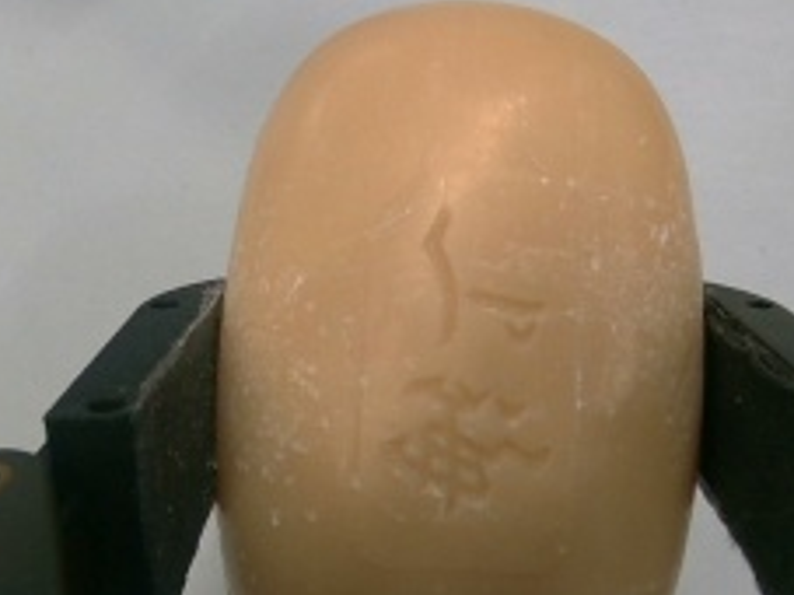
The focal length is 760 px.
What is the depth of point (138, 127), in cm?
17.1
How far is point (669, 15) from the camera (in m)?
0.182
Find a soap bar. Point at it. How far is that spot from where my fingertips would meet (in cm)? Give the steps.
Where the fingertips would meet: pixel (439, 321), depth: about 10.8 cm
Soap bar: pixel (463, 327), depth: about 7.4 cm
Ahead = object depth - fingertip depth = 7.4 - 10.8 = -3.4 cm
Right of the fingertips: about 0.1 cm
Down from the fingertips: about 0.2 cm
Straight-line distance = sqrt(ahead^2 + right^2 + down^2) = sqrt((-3.4)^2 + 0.1^2 + 0.2^2) = 3.4 cm
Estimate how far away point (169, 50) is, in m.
0.174
